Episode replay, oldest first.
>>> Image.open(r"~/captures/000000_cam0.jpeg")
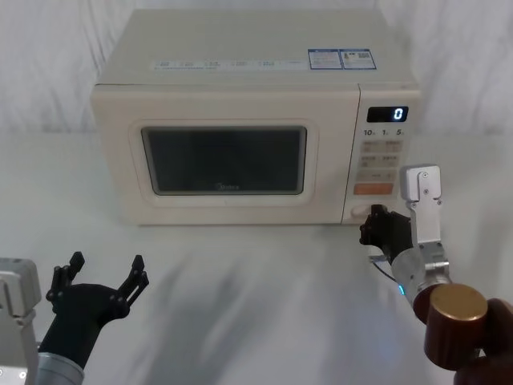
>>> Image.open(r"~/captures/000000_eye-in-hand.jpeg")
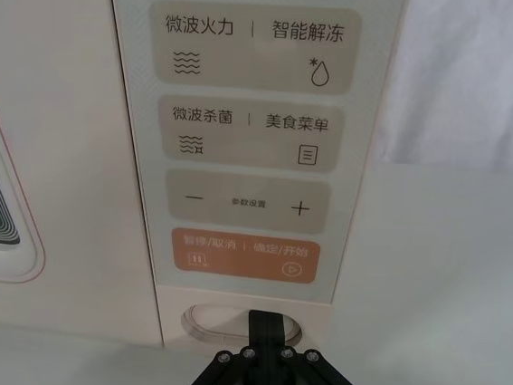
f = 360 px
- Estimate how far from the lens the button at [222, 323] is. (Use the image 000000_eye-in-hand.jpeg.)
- About 169 millimeters
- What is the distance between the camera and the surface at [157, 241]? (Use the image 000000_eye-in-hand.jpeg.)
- About 144 millimeters
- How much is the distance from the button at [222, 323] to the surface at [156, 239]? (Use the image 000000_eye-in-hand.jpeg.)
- About 56 millimeters
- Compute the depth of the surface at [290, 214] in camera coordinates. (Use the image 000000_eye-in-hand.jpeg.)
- About 130 millimeters
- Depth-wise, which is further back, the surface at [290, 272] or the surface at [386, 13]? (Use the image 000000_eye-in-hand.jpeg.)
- The surface at [290, 272]
